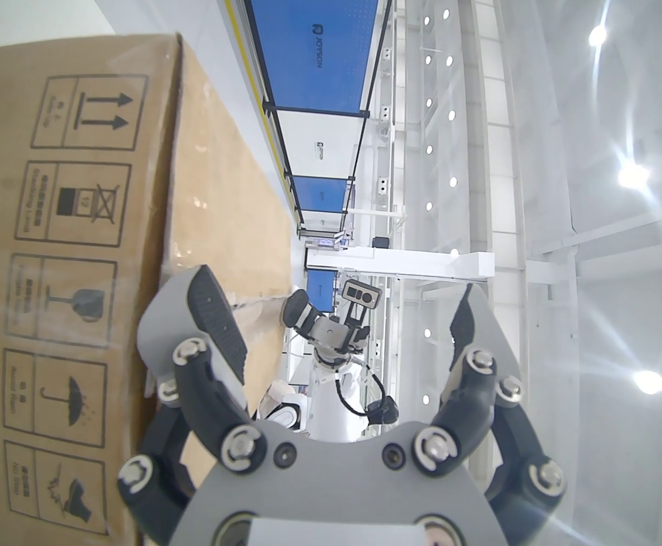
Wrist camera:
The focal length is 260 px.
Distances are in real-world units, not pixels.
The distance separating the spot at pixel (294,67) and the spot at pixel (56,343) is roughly 10.1 ft.
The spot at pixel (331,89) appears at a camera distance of 8.7 ft.
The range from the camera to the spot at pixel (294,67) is 8.0 ft.
